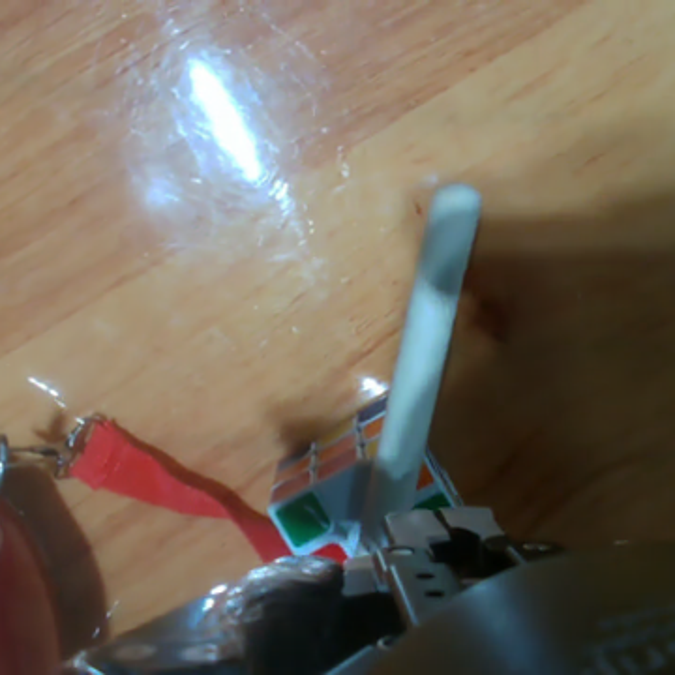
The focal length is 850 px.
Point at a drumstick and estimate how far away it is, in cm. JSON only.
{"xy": [452, 225], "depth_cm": 24.4}
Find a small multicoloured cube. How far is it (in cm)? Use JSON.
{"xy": [319, 490], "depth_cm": 27.6}
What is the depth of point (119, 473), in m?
0.331
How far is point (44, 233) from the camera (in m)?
0.319
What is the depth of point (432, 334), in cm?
25.3
